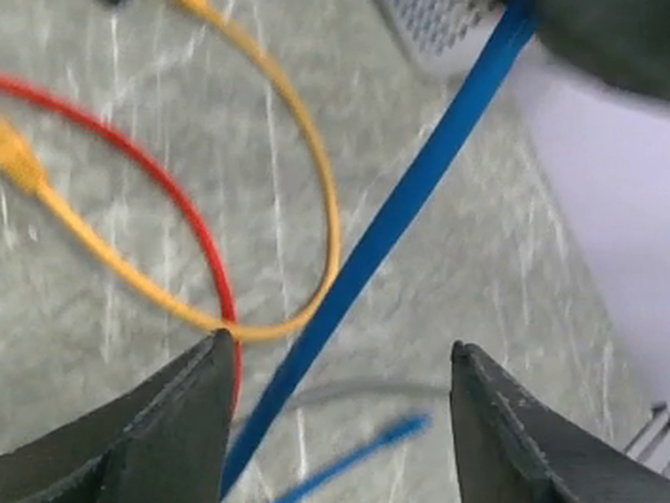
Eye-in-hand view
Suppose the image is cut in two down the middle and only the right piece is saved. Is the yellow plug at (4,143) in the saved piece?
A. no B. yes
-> A. no
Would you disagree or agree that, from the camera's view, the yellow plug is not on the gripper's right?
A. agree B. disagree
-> A. agree
